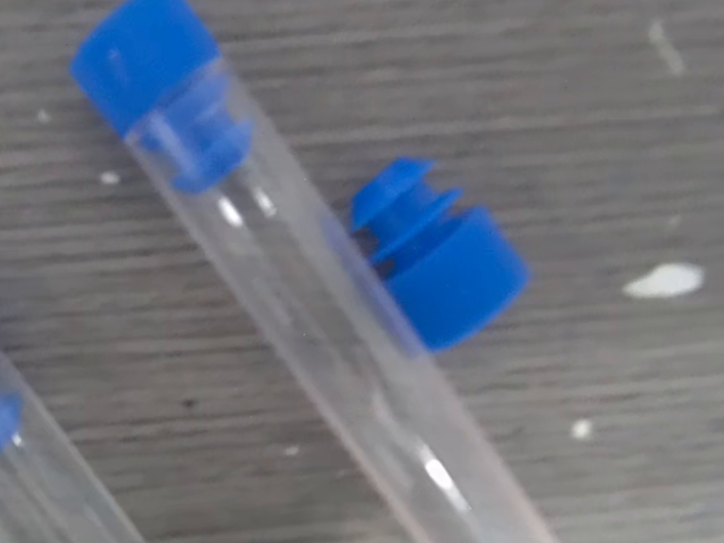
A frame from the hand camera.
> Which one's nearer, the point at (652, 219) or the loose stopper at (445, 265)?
The loose stopper at (445, 265).
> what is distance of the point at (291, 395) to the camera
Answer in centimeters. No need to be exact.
9 cm.
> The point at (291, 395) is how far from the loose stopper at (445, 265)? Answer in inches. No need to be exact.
1 in.
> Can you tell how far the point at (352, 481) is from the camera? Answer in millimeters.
98 mm.
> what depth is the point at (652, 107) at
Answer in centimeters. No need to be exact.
11 cm.
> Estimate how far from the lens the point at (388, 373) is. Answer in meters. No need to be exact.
0.09 m.
